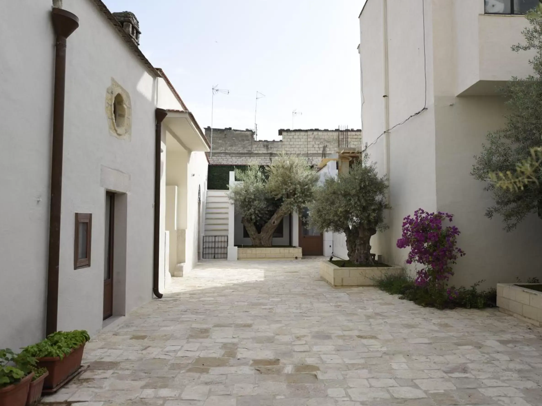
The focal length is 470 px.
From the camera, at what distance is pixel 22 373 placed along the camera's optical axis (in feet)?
10.9

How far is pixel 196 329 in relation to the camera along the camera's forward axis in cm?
621

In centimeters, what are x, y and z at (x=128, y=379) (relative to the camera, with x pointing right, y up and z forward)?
(-128, -159, 431)

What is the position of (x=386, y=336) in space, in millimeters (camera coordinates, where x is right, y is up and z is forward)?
(1433, -1655, 5697)

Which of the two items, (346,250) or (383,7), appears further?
(346,250)

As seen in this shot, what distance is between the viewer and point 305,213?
737 inches

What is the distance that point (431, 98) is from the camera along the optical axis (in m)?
8.15

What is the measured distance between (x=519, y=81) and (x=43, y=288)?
6.43 metres

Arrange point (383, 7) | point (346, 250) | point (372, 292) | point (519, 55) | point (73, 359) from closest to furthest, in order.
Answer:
point (73, 359)
point (519, 55)
point (372, 292)
point (383, 7)
point (346, 250)

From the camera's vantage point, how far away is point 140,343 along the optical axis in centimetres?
554

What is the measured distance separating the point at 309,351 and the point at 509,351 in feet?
7.21

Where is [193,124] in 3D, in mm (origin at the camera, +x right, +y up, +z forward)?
(-1596, 1628, 9721)

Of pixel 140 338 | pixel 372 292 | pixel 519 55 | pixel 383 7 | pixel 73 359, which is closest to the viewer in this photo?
pixel 73 359

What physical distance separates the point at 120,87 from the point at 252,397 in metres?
4.75

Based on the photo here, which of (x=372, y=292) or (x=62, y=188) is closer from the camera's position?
(x=62, y=188)

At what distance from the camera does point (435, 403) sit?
3.60 m

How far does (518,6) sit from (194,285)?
826cm

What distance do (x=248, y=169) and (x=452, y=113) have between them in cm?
1151

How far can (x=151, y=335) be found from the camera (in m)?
5.90

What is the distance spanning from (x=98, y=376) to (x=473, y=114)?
6.97 metres

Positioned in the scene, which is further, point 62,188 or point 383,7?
point 383,7

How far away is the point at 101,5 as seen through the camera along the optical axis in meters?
5.84

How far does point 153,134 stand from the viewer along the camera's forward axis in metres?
8.49
